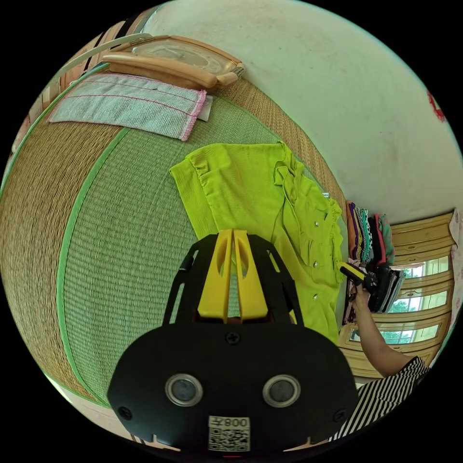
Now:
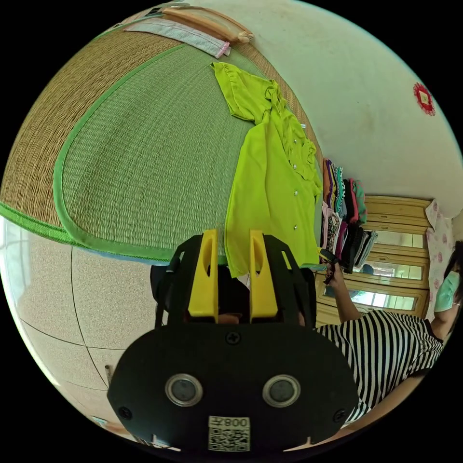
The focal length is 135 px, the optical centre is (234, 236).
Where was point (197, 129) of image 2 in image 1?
hidden
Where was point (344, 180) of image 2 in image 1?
[369, 221]
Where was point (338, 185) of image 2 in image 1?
[364, 235]
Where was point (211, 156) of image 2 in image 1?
hidden
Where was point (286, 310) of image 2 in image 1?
on the gripper
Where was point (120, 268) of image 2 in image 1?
hidden
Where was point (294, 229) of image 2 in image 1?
hidden
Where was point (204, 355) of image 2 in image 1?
on the gripper
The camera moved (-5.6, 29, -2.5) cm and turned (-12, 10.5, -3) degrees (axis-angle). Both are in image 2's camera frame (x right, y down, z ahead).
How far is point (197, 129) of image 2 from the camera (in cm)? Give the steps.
In image 1: hidden, so can't triangulate
Depth by eye: about 18.5 cm
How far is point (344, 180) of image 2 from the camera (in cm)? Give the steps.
In image 1: (369, 221)
Lens distortion: too large to triangulate
Depth by eye: about 108.8 cm
